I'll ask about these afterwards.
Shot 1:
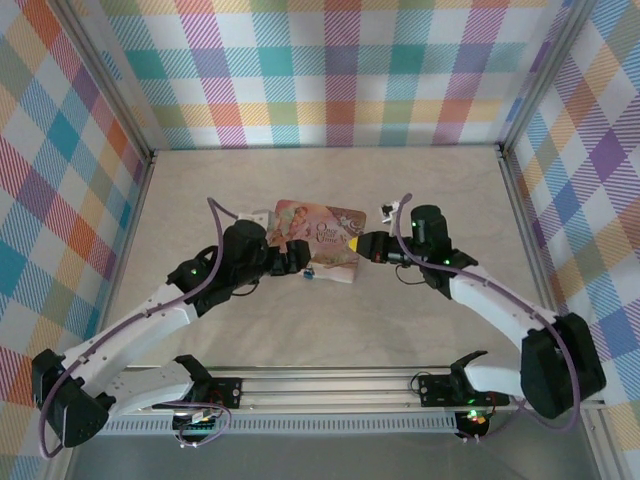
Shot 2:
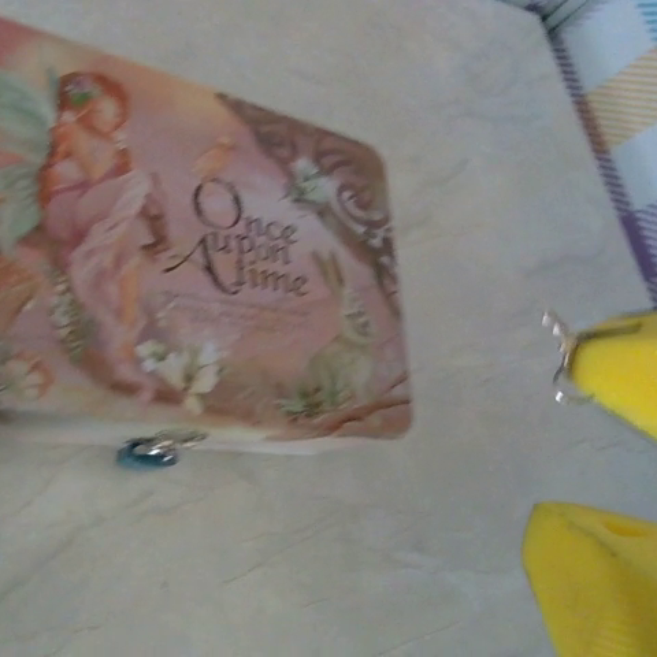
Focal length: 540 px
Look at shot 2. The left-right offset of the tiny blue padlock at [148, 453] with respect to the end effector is 4.7 centimetres left.
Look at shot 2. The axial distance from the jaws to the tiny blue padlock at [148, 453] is 13.1 centimetres.
